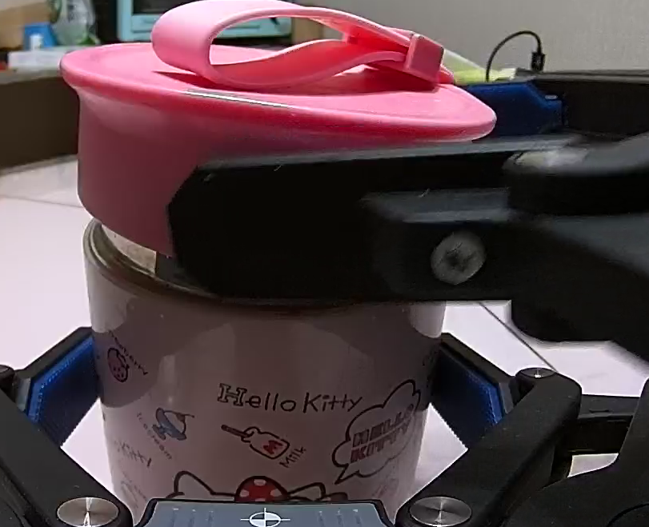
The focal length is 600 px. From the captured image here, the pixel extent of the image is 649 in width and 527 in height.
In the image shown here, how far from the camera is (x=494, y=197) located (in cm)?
7.1

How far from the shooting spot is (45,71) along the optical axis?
34.13 inches

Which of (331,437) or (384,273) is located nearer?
(384,273)

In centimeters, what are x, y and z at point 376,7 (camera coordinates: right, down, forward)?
(11.7, -53.0, 117.6)

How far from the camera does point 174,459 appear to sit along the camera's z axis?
10.7cm

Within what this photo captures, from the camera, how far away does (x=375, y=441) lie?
0.109m

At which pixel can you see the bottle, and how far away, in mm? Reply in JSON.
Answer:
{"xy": [262, 386], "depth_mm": 96}

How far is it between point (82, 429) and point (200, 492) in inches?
4.85

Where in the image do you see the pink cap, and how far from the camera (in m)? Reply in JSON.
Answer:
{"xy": [181, 145], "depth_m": 0.083}

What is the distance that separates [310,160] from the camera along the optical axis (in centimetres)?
7.8

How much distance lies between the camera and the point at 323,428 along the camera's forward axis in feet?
0.334

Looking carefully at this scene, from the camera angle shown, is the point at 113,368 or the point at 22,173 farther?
the point at 22,173

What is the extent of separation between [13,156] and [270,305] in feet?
4.026

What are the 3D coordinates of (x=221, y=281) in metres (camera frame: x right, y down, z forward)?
(-0.015, 0.003, 0.089)

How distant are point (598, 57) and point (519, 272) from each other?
102.2 centimetres

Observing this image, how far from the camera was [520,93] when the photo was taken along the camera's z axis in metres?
0.152

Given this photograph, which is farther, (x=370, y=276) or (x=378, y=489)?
(x=378, y=489)

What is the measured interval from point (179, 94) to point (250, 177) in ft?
0.052

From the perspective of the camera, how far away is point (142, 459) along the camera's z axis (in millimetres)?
112
